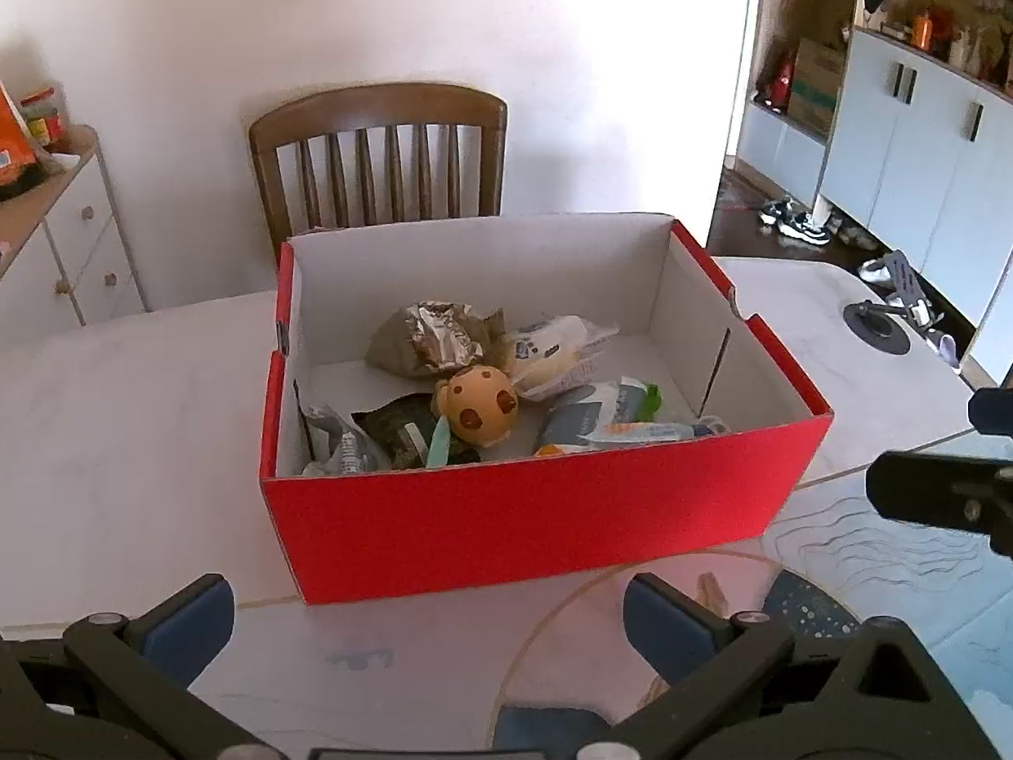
Operator: Which is smaller in real life, the cardboard box @ (506, 517) or the yellow plush toy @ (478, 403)?
Robot: The yellow plush toy.
Operator: Looking through the camera, how would the yellow plush toy @ (478, 403) have to move, left/right, up/down and forward/back, to end up at the cardboard box @ (506, 517)?
Robot: 0.008 m right, 0.054 m down, 0.061 m back.
